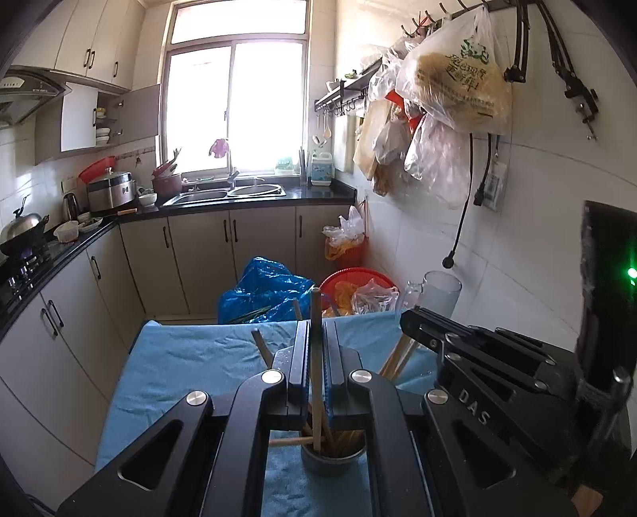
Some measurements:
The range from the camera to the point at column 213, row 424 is 58 millimeters.
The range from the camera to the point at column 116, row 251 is 1073 millimeters.
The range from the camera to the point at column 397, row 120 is 687 millimeters.
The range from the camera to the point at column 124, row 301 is 1130 millimeters.
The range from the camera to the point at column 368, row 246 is 1248 millimeters.
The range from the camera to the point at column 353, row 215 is 1152 millimeters.
